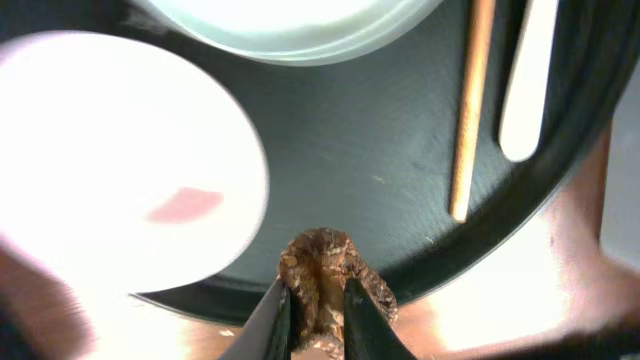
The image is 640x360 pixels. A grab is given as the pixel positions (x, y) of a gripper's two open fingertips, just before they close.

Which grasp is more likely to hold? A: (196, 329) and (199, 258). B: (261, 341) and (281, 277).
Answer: A

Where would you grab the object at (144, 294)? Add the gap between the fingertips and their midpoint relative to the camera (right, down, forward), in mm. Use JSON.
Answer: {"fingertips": [[197, 328], [198, 260]], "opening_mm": 60, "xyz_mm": [-85, 79, 223]}

